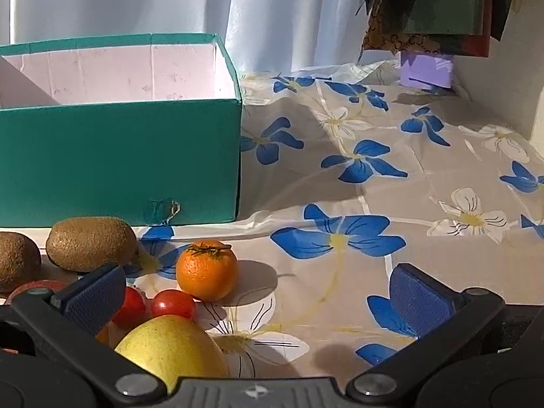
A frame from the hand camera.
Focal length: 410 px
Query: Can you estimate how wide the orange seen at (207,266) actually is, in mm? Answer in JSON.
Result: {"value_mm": 40}
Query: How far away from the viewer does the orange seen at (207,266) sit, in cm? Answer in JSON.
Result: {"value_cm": 24.3}
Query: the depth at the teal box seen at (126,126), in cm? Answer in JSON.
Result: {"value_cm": 26.7}
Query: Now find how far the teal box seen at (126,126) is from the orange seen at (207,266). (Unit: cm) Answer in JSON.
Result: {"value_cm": 10.9}
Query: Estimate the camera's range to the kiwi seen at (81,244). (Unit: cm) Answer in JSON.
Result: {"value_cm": 25.1}
